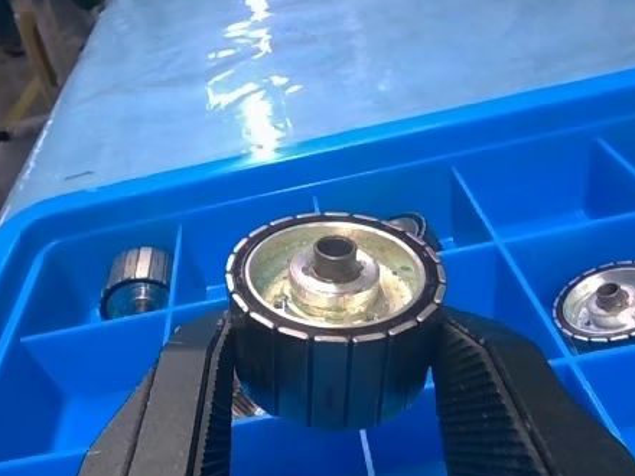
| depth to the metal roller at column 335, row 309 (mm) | 90 |
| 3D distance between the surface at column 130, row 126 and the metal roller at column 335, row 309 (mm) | 388 |
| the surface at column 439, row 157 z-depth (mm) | 218 |
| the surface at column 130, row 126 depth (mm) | 435 |
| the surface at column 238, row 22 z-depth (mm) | 586 |
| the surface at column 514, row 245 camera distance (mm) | 192 |
